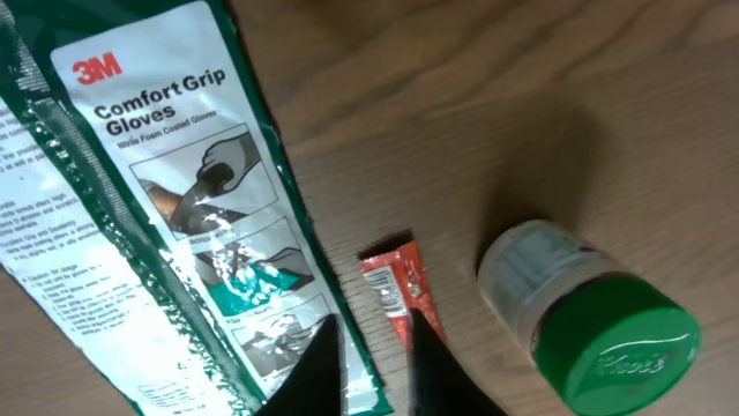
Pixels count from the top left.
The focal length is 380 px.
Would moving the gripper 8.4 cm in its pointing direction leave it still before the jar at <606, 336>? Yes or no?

No.

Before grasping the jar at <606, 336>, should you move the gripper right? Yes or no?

Yes.

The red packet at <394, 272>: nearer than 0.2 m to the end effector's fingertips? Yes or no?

Yes.

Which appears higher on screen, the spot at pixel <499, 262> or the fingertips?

The spot at pixel <499, 262>.

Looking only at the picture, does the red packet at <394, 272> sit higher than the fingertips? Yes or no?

Yes.

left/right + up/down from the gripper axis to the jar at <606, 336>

Right 9.9 cm, then down 4.2 cm.

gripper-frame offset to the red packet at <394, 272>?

Right 1.5 cm, then down 5.1 cm, then forward 10.6 cm.

